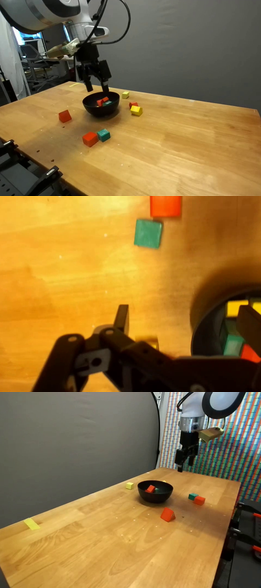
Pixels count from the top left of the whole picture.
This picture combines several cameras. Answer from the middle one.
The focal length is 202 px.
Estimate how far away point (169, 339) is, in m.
0.348
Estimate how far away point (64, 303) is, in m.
0.350
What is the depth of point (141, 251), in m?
0.297
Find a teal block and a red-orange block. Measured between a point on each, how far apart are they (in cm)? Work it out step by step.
Teal block: pixel (232, 346), depth ≈ 28.7 cm
Red-orange block: pixel (165, 206), depth ≈ 24.3 cm
Difference in the image plane ≈ 20.6 cm
Depth difference = 28.7 - 24.3 = 4.4 cm
Distance = √(difference in the image plane² + depth difference²) = √(20.6² + 4.4²) = 21.1 cm
